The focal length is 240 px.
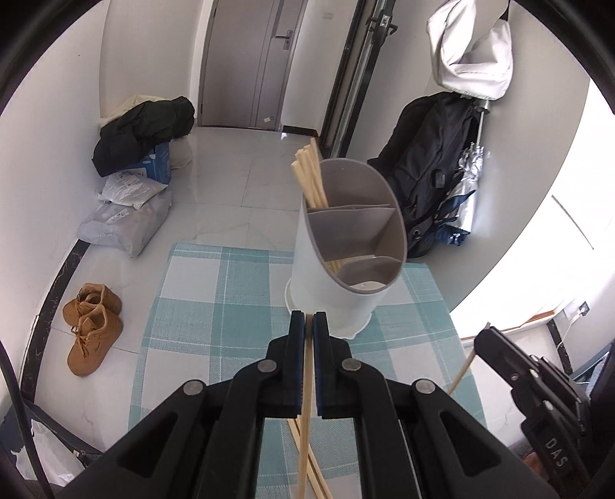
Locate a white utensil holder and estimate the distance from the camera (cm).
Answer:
(318, 276), 20.9 cm

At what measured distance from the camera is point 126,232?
710mm

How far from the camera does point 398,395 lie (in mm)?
66

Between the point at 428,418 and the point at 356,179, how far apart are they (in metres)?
0.235

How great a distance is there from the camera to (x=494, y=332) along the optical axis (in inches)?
4.22

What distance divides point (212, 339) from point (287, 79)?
2366 mm

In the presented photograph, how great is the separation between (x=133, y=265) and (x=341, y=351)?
0.961 meters

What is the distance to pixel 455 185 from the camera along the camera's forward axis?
391mm

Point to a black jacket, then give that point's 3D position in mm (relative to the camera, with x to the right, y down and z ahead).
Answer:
[142, 130], at (-678, -542, 685)

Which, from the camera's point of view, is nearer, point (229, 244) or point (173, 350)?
point (173, 350)

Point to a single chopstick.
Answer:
(306, 402)

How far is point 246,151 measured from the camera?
5.455 ft

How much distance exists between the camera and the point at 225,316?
10.68 inches

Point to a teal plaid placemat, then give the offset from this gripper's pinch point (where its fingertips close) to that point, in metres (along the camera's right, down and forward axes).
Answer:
[215, 307], offset (-0.113, 0.022, 0.146)

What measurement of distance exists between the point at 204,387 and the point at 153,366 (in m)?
0.204

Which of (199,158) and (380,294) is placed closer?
(380,294)

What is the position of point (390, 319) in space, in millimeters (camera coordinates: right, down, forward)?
(120, 83, 320)

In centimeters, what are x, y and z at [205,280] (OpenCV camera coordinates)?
(-13.7, 2.5, 30.1)

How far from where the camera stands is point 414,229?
0.472m

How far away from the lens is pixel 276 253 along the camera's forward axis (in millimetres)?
365

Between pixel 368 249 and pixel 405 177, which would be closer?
pixel 368 249
